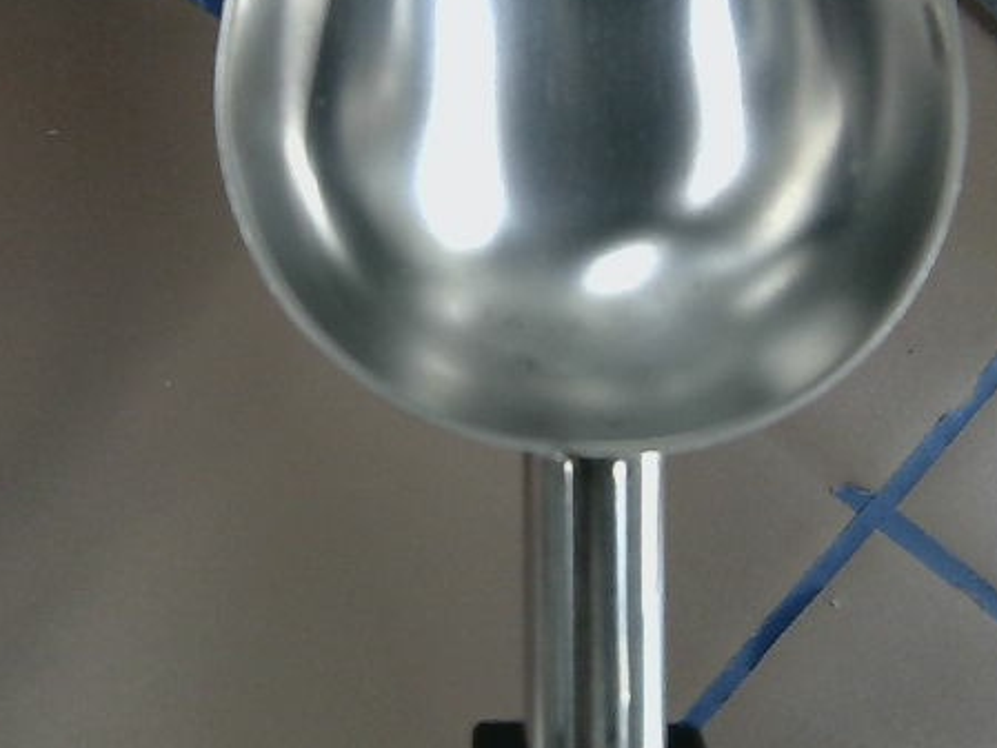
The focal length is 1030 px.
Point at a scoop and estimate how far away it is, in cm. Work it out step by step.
Location: (593, 127)
Opposite edges: (245, 233), (942, 233)
Size in the image = 942 - 245 = 697 px
Actual size ~ 10.3 cm
Depth = focal length * actual size / size in the image = 1030 * 10.3 / 697 = 15.2 cm
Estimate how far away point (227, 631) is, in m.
0.34
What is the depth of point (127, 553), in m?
0.33
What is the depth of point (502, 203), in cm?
13.5
